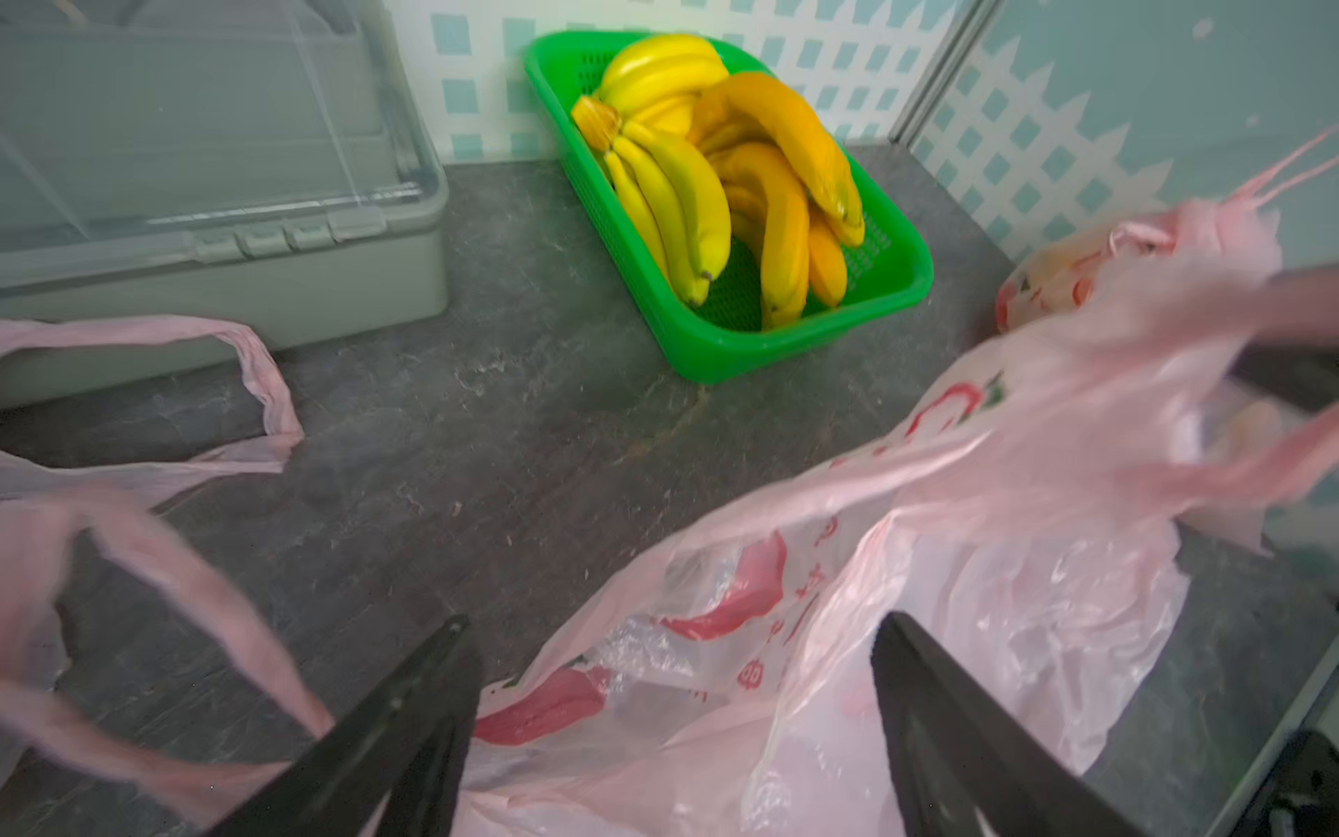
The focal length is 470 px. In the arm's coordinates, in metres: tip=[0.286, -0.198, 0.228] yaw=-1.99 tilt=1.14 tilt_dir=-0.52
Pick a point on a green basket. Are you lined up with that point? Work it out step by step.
Green basket: pixel (713, 344)
Spot straight below the gripper: (597, 746)
Error right in the picture ≈ 0.046 m
Error up in the picture ≈ 0.194 m
Picture right, in the arm's axes = (cos(yaw), sin(yaw)) = (cos(-1.99), sin(-1.99)) = (-0.407, -0.913)
Picture up, in the arm's axes = (-sin(yaw), cos(yaw)) = (0.913, -0.407)
Move = error right × picture right + error up × picture up = 0.046 × (-0.407, -0.913) + 0.194 × (0.913, -0.407) = (0.158, -0.121) m
Goal = tip + move = (0.286, -0.198) + (0.158, -0.121) = (0.444, -0.319) m
Distance to move = √(0.158² + (-0.121)²) = 0.199 m
Lined up (within 0.02 m)? 0.199 ≥ 0.02, so no
